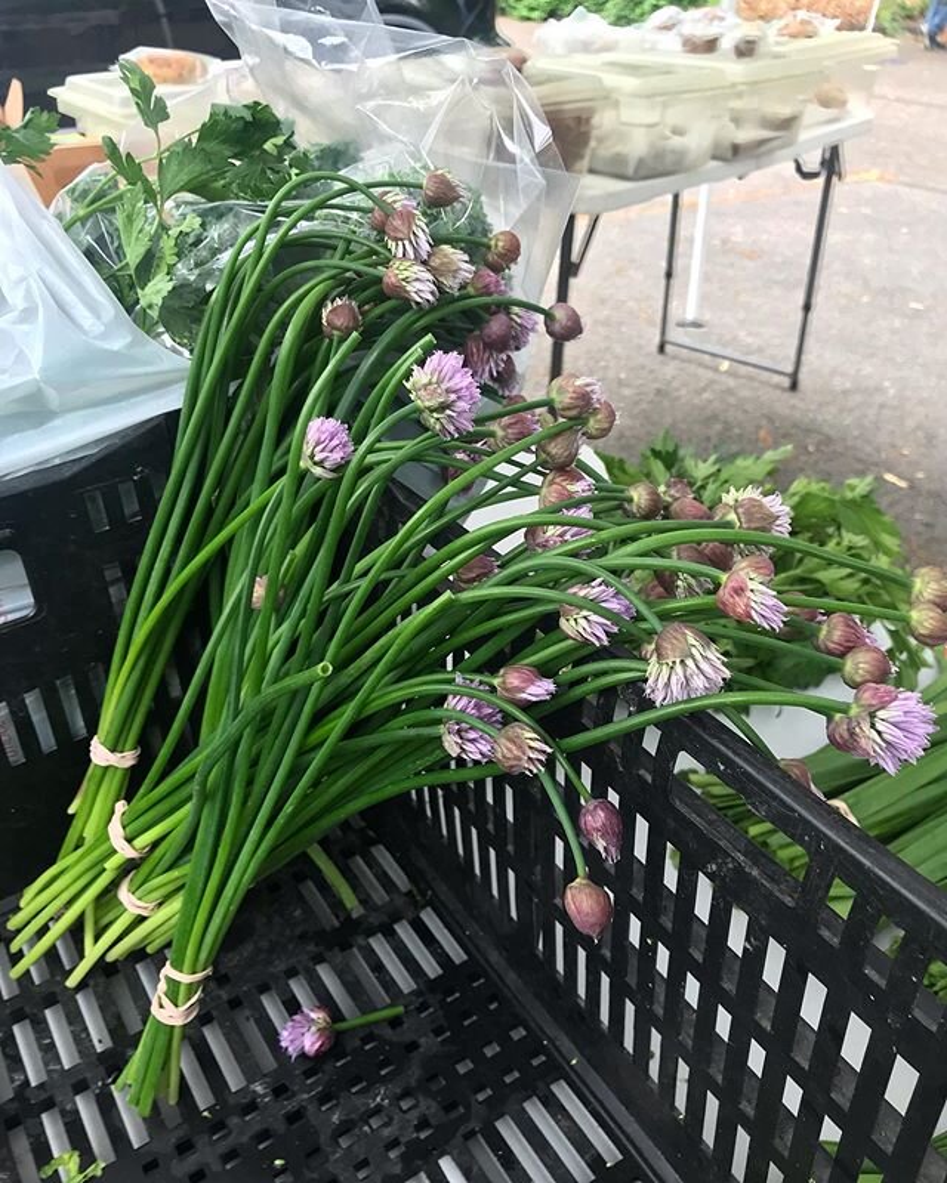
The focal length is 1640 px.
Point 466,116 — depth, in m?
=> Depth: 2.8 meters.
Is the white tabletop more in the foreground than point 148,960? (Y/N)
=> N
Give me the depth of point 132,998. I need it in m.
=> Around 2.6 meters.
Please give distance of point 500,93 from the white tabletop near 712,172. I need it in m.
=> Just about 2.0 meters.
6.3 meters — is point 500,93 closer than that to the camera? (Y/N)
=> Y
